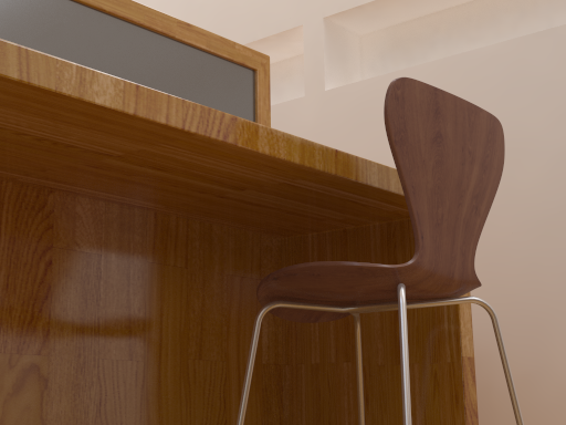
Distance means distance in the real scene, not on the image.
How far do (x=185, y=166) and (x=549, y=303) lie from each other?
1394mm

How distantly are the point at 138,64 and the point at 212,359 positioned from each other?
0.64m

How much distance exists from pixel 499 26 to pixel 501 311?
0.95m

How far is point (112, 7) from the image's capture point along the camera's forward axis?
2.02 m

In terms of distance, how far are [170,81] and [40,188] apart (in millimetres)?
492

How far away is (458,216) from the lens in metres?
1.70

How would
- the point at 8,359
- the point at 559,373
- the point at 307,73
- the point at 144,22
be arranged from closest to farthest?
1. the point at 8,359
2. the point at 144,22
3. the point at 559,373
4. the point at 307,73

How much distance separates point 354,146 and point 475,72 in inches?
18.1

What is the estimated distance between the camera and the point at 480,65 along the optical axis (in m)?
2.91

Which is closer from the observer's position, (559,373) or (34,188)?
(34,188)

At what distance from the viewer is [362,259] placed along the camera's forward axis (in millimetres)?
2136

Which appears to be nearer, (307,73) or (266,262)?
(266,262)

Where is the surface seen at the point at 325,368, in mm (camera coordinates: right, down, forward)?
(91, 336, 2154)

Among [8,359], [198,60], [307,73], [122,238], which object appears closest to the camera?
[8,359]

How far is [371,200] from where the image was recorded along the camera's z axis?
191 cm

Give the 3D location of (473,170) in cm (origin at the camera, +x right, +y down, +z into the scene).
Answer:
(33, -7, 173)

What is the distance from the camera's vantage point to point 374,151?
310cm

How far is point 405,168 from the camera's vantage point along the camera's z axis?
158cm

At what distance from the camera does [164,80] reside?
2.12 m

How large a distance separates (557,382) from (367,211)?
0.93 m

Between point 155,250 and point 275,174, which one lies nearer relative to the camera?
point 275,174

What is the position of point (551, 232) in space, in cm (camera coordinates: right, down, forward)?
(72, 5, 270)

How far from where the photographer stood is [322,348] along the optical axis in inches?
85.3
